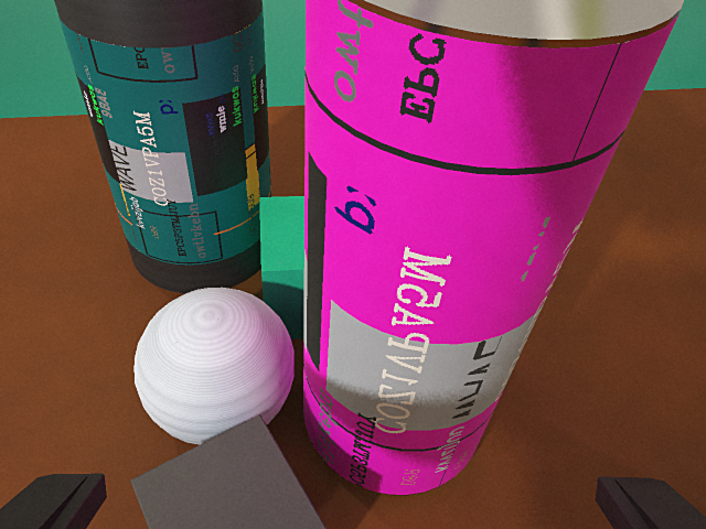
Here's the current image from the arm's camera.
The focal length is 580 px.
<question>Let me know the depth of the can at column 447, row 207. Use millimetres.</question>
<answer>83 mm</answer>
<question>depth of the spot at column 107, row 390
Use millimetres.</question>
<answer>176 mm</answer>
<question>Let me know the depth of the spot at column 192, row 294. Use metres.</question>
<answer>0.153 m</answer>
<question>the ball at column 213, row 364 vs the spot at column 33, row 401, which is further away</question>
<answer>the spot at column 33, row 401</answer>
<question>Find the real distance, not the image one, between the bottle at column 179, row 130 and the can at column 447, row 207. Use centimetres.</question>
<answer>10.0 cm</answer>
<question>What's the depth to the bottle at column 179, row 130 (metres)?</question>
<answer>0.157 m</answer>
